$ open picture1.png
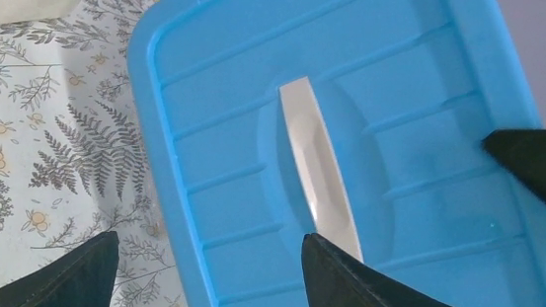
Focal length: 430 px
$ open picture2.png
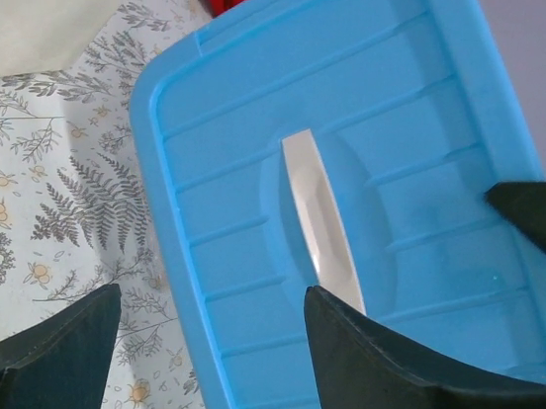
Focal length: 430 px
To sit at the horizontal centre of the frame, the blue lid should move left.
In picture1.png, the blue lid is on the right.
